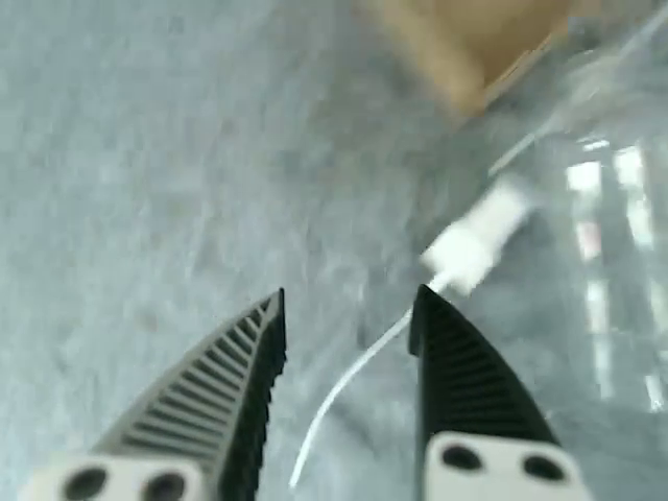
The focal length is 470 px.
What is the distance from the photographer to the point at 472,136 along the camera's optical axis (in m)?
0.185

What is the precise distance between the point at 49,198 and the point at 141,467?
0.207 meters

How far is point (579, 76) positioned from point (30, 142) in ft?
0.817

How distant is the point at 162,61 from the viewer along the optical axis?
8.37 inches

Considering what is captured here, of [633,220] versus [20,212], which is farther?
[20,212]

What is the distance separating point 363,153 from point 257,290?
77mm

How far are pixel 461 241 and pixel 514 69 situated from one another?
66 mm

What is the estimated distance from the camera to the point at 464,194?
7.40 inches

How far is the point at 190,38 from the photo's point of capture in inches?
8.19

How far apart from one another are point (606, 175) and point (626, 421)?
0.095 metres

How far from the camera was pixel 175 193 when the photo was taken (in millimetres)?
218

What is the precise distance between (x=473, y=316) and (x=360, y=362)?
52 mm

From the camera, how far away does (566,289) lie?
18.4cm

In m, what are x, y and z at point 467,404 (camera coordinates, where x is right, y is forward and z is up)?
(0.025, 0.089, -0.028)

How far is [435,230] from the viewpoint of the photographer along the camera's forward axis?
0.630 feet

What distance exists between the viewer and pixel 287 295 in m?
0.209

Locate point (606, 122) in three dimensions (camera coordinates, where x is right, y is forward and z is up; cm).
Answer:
(10.1, 17.4, 4.9)

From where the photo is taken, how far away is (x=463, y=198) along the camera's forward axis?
0.188 m

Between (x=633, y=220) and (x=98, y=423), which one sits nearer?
(x=633, y=220)

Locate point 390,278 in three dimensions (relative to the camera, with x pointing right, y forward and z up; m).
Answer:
(0.024, 0.198, -0.010)
